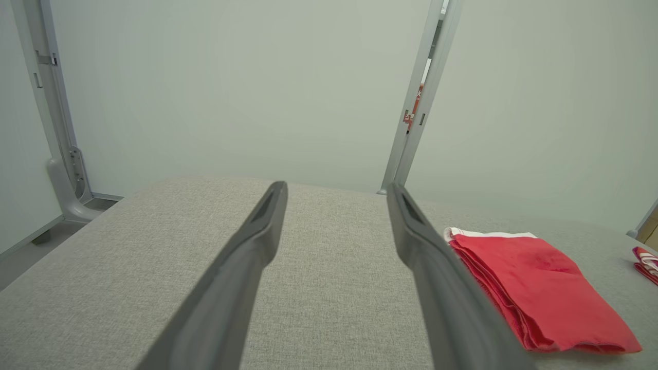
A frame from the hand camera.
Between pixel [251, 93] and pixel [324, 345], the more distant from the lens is pixel [251, 93].
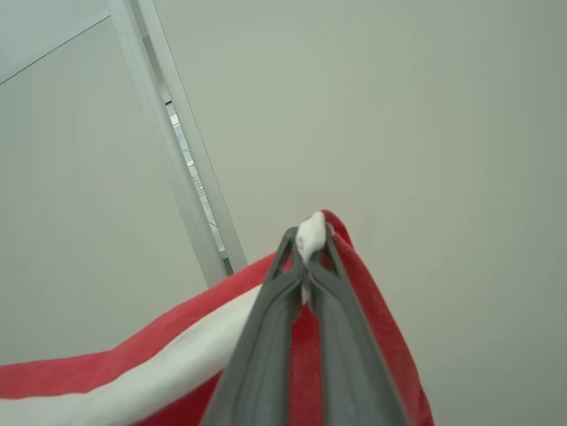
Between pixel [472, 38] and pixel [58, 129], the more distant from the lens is pixel [58, 129].
